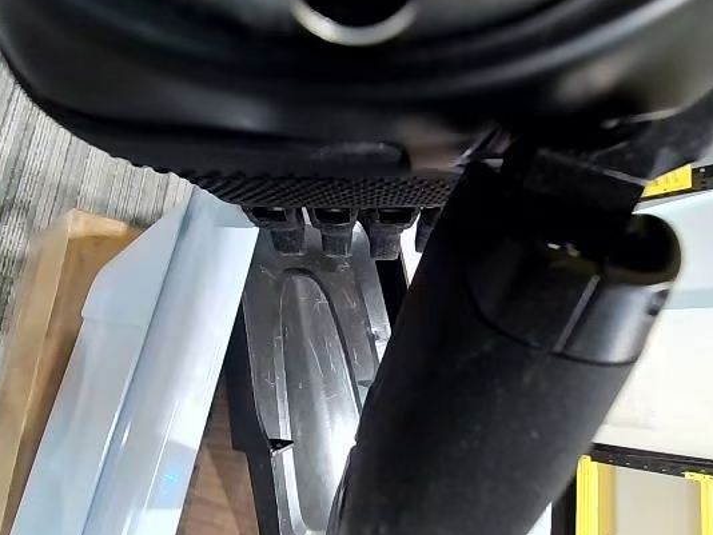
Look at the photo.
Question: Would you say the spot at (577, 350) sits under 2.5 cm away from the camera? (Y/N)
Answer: N.

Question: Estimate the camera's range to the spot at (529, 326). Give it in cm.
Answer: 6.0 cm.

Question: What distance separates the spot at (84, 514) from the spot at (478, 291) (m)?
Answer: 0.226 m.

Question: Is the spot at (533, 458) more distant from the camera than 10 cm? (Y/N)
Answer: N.

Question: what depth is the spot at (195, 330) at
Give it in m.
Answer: 0.200 m.

